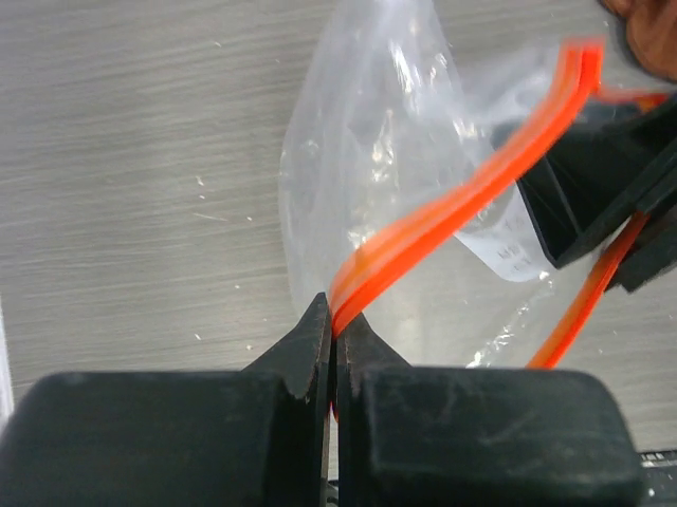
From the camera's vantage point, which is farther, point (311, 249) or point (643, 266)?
point (311, 249)

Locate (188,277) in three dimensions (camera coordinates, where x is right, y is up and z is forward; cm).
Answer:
(-16.0, -2.3, 44.2)

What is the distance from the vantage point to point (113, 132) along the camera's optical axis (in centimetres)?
44.3

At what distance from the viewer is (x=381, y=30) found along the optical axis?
42.3 cm

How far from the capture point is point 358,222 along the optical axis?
0.423 meters

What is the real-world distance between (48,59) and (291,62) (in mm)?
267

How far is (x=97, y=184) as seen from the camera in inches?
17.53

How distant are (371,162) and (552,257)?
26.2 centimetres

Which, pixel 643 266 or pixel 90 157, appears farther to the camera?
pixel 90 157

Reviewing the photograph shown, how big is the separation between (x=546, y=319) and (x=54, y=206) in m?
0.537

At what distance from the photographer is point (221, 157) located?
0.437 meters

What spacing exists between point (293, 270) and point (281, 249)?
25 mm

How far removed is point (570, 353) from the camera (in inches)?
16.56

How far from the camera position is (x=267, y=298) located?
0.437 meters

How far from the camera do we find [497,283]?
424mm

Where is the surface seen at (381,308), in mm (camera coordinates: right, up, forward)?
(44, -56, 431)

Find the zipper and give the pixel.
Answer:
(455,201)
